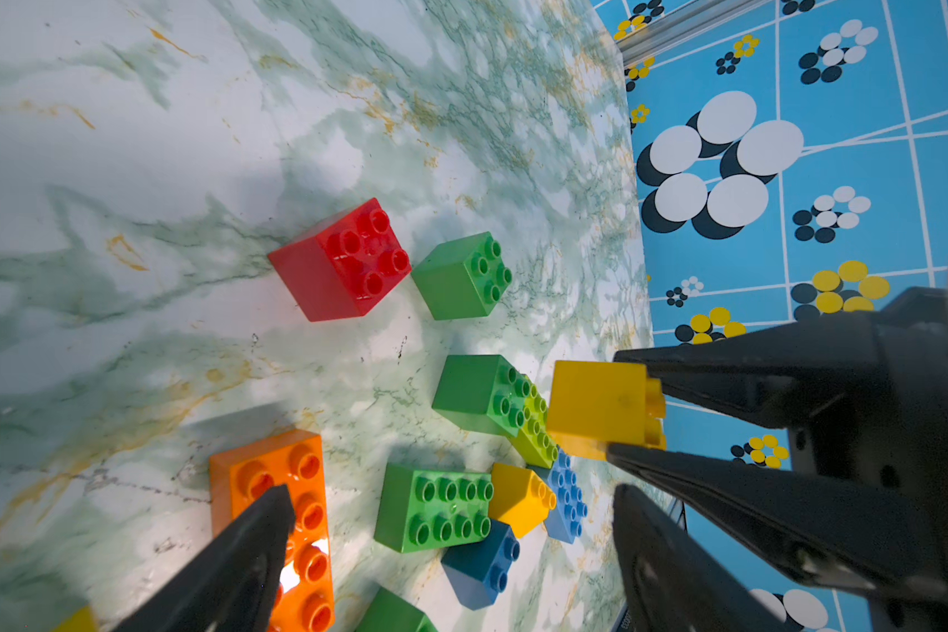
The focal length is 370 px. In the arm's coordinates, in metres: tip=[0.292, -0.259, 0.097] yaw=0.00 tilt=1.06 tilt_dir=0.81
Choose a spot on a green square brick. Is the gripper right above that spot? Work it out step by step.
Green square brick: pixel (396, 626)
Where the gripper would land: (312, 472)
Offset right in the picture ≈ 0.047 m
Offset up in the picture ≈ -0.065 m
Picture right, in the arm's axes = (cos(yaw), sin(yaw)) = (cos(0.00), sin(0.00)) = (1.000, 0.000)
Picture up, in the arm's axes = (-sin(yaw), cos(yaw)) = (0.000, 1.000)
Move = offset right × picture right + offset up × picture up = 0.047 × (1.000, 0.000) + (-0.065) × (0.000, 1.000) = (0.047, -0.065) m
Target = tip + move = (0.292, -0.259) + (0.047, -0.065) = (0.339, -0.324) m
Distance to move = √(0.047² + (-0.065)²) = 0.080 m
Lined up (within 0.02 m)? 0.080 ≥ 0.02, so no
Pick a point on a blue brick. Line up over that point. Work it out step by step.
Blue brick: pixel (477, 563)
Where the gripper would land: (312, 472)
Offset right in the picture ≈ 0.100 m
Offset up in the picture ≈ -0.058 m
Picture right, in the arm's axes = (cos(yaw), sin(yaw)) = (cos(0.00), sin(0.00)) = (1.000, 0.000)
Picture up, in the arm's axes = (-sin(yaw), cos(yaw)) = (0.000, 1.000)
Move = offset right × picture right + offset up × picture up = 0.100 × (1.000, 0.000) + (-0.058) × (0.000, 1.000) = (0.100, -0.058) m
Target = tip + move = (0.292, -0.259) + (0.100, -0.058) = (0.392, -0.317) m
Distance to move = √(0.100² + (-0.058)²) = 0.116 m
Already lined up (within 0.02 m)? 0.116 ≥ 0.02, so no
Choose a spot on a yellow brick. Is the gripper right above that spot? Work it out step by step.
Yellow brick: pixel (522, 503)
Where the gripper would land: (312, 472)
Offset right in the picture ≈ 0.139 m
Offset up in the picture ≈ -0.038 m
Picture right, in the arm's axes = (cos(yaw), sin(yaw)) = (cos(0.00), sin(0.00)) = (1.000, 0.000)
Picture up, in the arm's axes = (-sin(yaw), cos(yaw)) = (0.000, 1.000)
Move = offset right × picture right + offset up × picture up = 0.139 × (1.000, 0.000) + (-0.038) × (0.000, 1.000) = (0.139, -0.038) m
Target = tip + move = (0.292, -0.259) + (0.139, -0.038) = (0.431, -0.297) m
Distance to move = √(0.139² + (-0.038)²) = 0.144 m
Lined up (within 0.02 m)? 0.144 ≥ 0.02, so no
